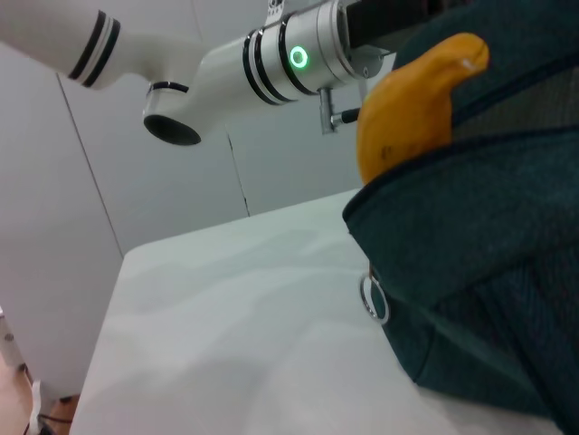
[request] Tell me by how much point (22, 184) is farther from the camera than point (315, 259).
a. 841 millimetres b. 285 millimetres c. 166 millimetres d. 489 millimetres
[reply] a. 841 millimetres
[request] Range to point (213, 331)?
a. 243 millimetres b. 775 millimetres c. 434 millimetres d. 136 millimetres
[reply] c. 434 millimetres
[request] Calculate the distance from point (284, 236) to point (22, 184).
a. 1873 millimetres b. 1021 millimetres
[reply] b. 1021 millimetres
[request] Tell me how far into the scene point (208, 326) sits, measured from the camera.
a. 1390 millimetres b. 442 millimetres c. 784 millimetres
[reply] b. 442 millimetres
[request] which one closer to camera, point (153, 168) or point (284, 236)?
a. point (153, 168) b. point (284, 236)
[reply] b. point (284, 236)
